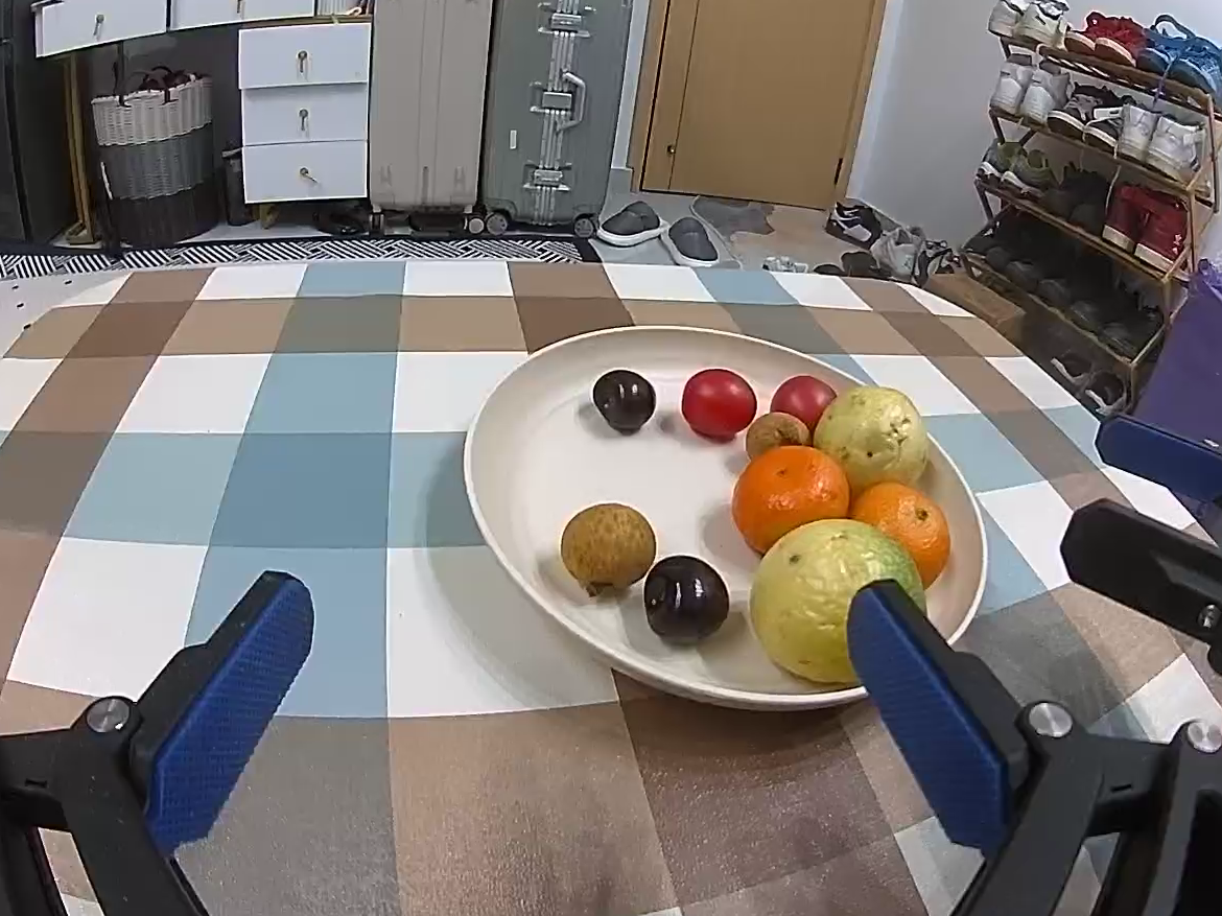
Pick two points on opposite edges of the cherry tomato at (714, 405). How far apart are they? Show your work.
Real size ~ 3.0 cm
Opposite edges: (691, 428), (742, 378)
Size in the image = sqrt((742 - 691)**2 + (428 - 378)**2) = 71 px
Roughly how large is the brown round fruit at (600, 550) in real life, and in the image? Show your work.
Real size ~ 2.8 cm
Opposite edges: (569, 570), (646, 522)
Size in the image = sqrt((646 - 569)**2 + (570 - 522)**2) = 91 px
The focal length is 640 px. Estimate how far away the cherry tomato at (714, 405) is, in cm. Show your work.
Depth = focal length * real size / size in the image = 640 * 3.0 / 71 = 27.0 cm
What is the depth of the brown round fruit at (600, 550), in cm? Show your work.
Depth = focal length * real size / size in the image = 640 * 2.8 / 91 = 19.7 cm
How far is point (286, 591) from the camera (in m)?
0.099
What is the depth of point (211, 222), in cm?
154.3
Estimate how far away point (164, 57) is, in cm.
150.0
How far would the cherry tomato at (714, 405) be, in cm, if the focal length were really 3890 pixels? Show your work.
Depth = focal length * real size / size in the image = 3890 * 3.0 / 71 = 164.4 cm
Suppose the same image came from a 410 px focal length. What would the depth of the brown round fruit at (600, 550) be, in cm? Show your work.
Depth = focal length * real size / size in the image = 410 * 2.8 / 91 = 12.6 cm
